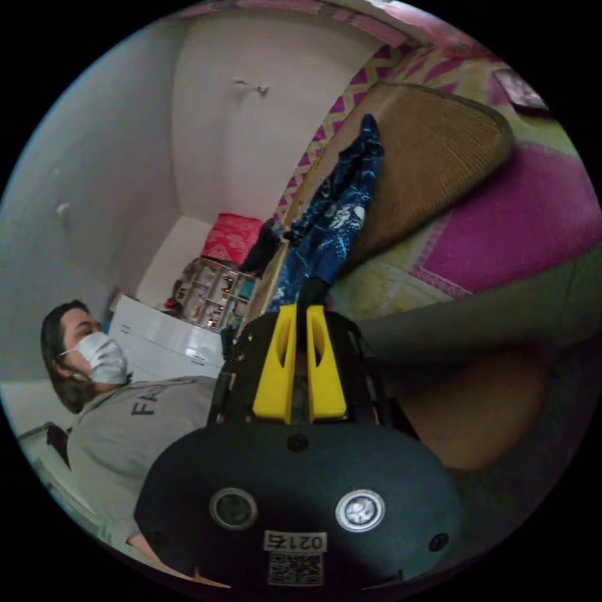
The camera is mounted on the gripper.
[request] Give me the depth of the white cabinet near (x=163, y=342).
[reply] 8.7 feet
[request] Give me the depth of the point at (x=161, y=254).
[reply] 11.5 feet
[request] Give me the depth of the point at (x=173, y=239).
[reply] 12.0 feet
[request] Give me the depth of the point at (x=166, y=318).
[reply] 9.0 feet
